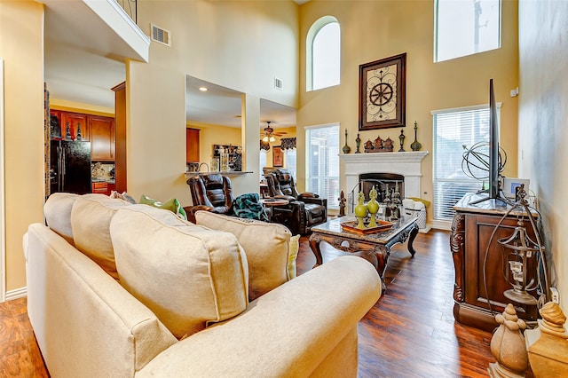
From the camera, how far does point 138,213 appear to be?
1015mm

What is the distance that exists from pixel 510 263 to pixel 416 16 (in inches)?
222

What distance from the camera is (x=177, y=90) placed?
455cm

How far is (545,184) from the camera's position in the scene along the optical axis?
205cm

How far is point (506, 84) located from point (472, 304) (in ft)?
14.5

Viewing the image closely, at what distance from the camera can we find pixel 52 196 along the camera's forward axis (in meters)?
1.87

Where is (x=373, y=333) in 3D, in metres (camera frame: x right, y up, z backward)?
(0.63, -1.01, -1.94)

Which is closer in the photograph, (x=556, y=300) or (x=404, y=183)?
(x=556, y=300)

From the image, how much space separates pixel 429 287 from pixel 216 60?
194 inches

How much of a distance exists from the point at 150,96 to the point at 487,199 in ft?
14.7

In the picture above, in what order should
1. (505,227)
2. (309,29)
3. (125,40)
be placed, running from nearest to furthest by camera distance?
1. (505,227)
2. (125,40)
3. (309,29)

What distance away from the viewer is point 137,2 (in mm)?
4004

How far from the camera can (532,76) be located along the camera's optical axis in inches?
114

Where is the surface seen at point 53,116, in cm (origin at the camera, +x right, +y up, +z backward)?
(-492, 154, -591)

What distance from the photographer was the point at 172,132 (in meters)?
4.53

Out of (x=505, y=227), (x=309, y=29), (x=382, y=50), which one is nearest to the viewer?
(x=505, y=227)

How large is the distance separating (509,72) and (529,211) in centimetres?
436

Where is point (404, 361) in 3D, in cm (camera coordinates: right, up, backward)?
(72, -103, -165)

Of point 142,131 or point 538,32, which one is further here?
point 142,131

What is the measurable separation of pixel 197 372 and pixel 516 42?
20.5ft

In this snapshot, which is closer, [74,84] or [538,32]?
[538,32]

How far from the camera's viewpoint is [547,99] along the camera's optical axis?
6.73 feet

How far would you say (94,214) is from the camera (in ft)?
4.10
